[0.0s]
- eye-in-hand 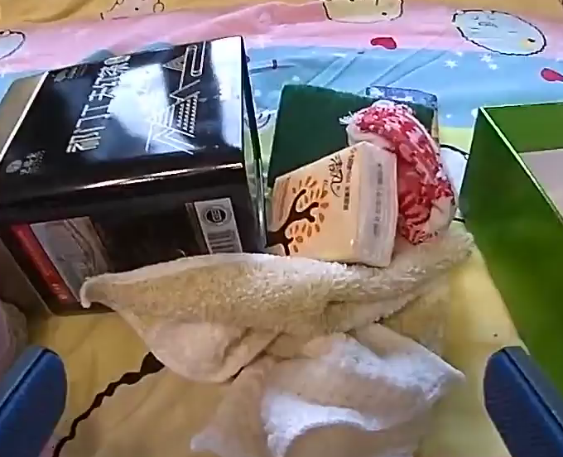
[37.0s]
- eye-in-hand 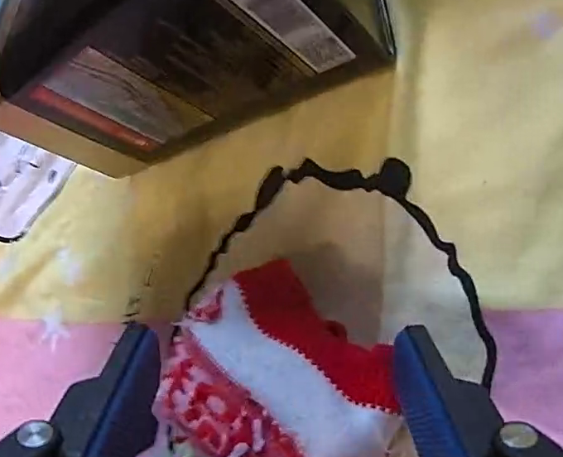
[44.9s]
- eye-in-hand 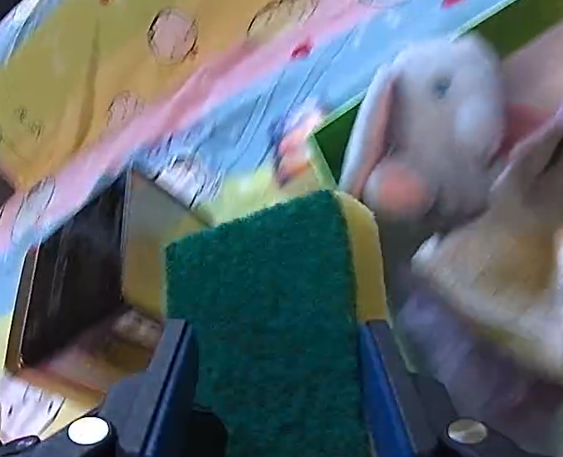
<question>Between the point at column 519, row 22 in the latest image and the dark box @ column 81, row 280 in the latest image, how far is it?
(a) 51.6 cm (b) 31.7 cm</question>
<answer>b</answer>
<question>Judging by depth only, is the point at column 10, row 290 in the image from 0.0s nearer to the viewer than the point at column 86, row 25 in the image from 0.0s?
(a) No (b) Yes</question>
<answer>b</answer>
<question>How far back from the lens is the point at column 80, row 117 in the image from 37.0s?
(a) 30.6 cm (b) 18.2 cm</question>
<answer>b</answer>
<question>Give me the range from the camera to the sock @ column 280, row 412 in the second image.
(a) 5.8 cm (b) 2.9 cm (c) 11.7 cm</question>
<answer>c</answer>
